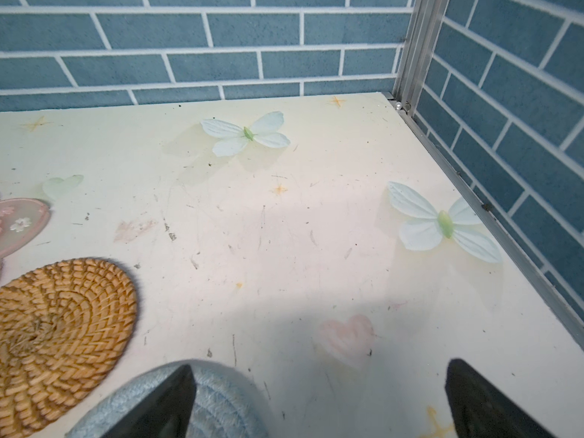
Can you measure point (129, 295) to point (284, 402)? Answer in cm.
12.5

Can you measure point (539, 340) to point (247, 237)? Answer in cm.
22.8

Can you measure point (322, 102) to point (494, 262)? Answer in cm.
30.5

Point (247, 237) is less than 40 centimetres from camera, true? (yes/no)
yes

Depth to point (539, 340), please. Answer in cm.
16.0

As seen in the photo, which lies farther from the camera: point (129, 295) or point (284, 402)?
point (129, 295)

